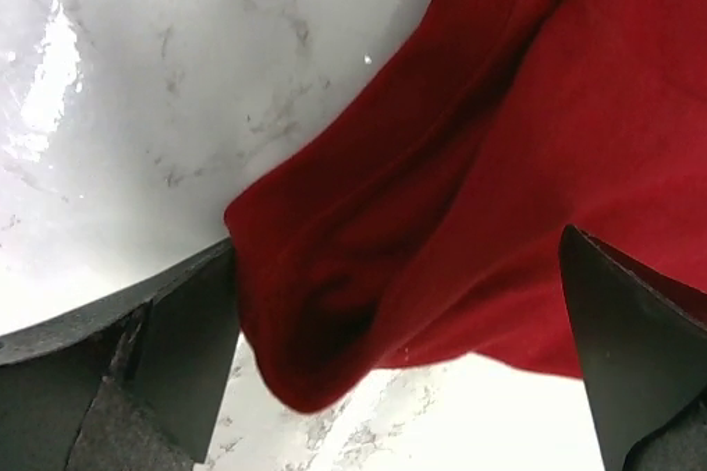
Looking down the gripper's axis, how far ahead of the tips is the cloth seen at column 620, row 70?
Close to 0.029 metres.
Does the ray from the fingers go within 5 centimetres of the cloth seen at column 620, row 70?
no
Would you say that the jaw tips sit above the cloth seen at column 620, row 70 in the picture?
No.
